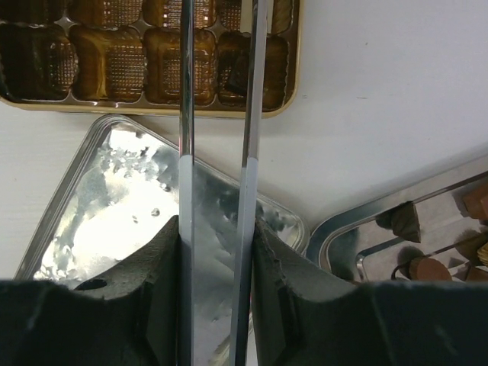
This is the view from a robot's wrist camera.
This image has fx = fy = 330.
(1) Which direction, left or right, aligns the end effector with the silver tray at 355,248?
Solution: Right, as far as I can tell.
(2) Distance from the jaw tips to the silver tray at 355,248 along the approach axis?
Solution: The silver tray at 355,248: 0.05 metres.
